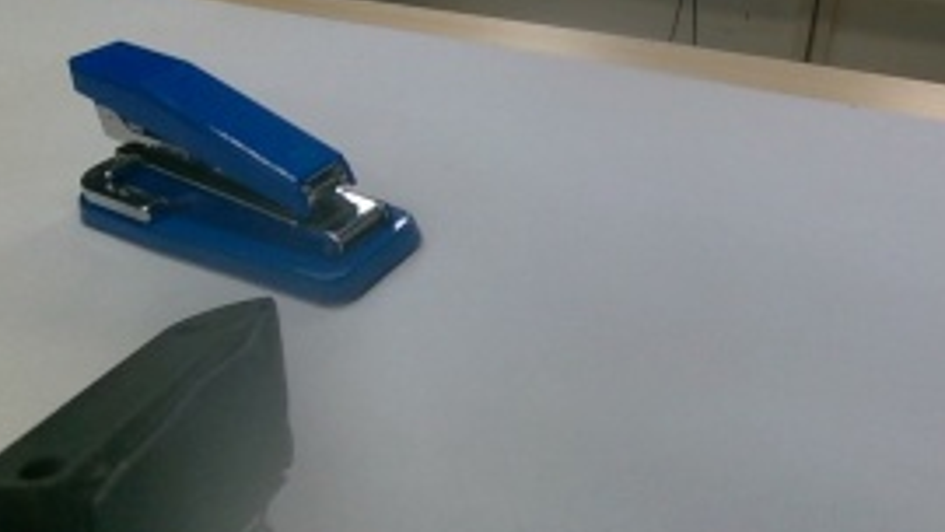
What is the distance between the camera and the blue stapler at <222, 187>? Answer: 26.5 cm
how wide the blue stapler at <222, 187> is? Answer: 5.7 cm
